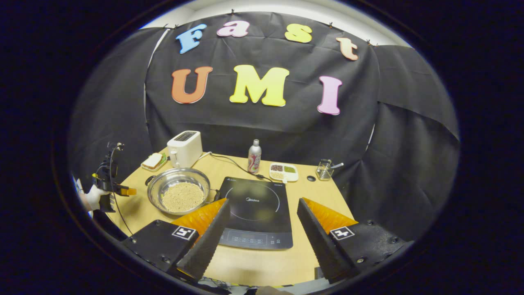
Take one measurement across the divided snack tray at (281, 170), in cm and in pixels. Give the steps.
Physical span ≈ 16.3 cm
Opposite edges: (269, 171), (298, 174)
Span in the image = √((298 - 269)² + (174 - 171)²) = 29 px
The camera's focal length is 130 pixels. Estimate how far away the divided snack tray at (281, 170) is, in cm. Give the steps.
Distance = focal length × physical span / span in the image = 130 × 16.3 / 29 = 73.1 cm
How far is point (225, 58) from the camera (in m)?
0.664
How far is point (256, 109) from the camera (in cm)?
82.5
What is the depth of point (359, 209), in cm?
74.0
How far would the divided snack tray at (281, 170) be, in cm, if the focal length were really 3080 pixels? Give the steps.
Distance = focal length × physical span / span in the image = 3080 × 16.3 / 29 = 1731.2 cm
